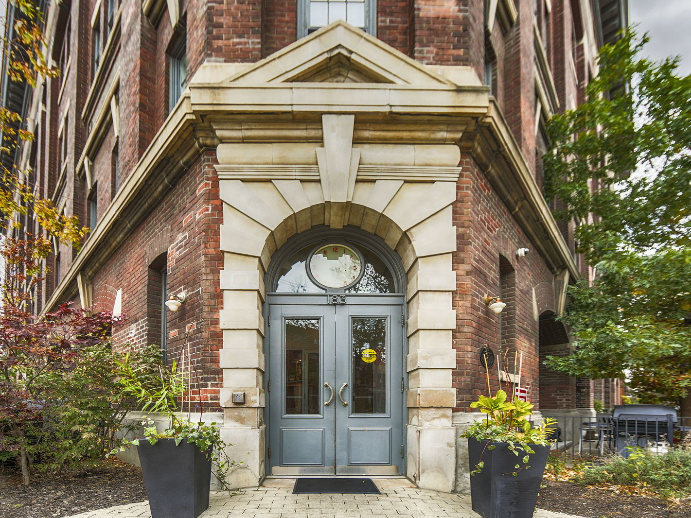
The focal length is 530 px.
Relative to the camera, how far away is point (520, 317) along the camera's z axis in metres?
9.66

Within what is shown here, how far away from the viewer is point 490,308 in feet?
24.7

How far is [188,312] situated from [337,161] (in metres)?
2.81

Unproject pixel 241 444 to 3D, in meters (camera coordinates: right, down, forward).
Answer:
(-1.24, 2.21, 6.34)

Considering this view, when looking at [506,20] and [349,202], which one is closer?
[349,202]

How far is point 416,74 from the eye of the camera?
6838 millimetres

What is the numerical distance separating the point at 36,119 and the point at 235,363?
79.7 feet

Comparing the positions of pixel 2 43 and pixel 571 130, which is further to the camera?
pixel 571 130

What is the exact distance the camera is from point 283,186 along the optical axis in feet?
22.6

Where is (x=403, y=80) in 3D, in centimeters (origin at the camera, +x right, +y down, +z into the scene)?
(75, -229, 684)

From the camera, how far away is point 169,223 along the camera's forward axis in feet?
26.1

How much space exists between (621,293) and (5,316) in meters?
11.1

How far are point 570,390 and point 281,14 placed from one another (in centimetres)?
1260

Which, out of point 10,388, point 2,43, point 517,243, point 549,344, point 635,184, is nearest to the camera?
point 10,388

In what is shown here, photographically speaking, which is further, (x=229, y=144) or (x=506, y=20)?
(x=506, y=20)

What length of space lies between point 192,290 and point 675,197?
9.91m

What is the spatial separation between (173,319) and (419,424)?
3.75 m

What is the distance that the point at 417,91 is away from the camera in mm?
6733

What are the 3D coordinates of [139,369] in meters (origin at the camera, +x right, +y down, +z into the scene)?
(-2.75, 1.47, 7.11)

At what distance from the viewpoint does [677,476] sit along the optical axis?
689 centimetres

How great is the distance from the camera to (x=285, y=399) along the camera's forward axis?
7135mm

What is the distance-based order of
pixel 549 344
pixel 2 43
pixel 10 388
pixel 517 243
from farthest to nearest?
pixel 549 344 → pixel 517 243 → pixel 2 43 → pixel 10 388

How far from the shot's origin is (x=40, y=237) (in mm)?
10689
